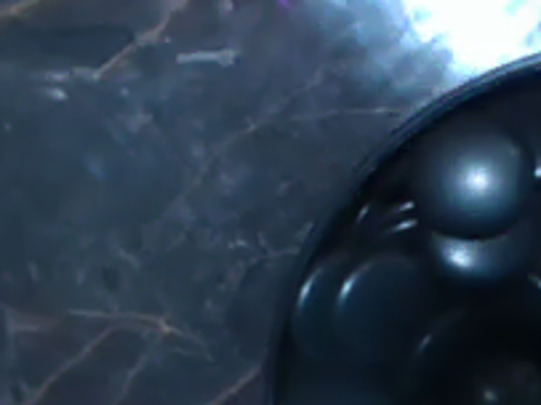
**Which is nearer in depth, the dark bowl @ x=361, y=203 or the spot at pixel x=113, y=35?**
dark bowl @ x=361, y=203

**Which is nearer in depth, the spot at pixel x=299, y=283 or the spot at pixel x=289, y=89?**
spot at pixel x=299, y=283

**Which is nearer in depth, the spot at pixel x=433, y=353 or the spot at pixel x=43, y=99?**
spot at pixel x=433, y=353

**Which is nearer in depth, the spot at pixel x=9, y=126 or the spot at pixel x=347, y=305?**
spot at pixel x=347, y=305

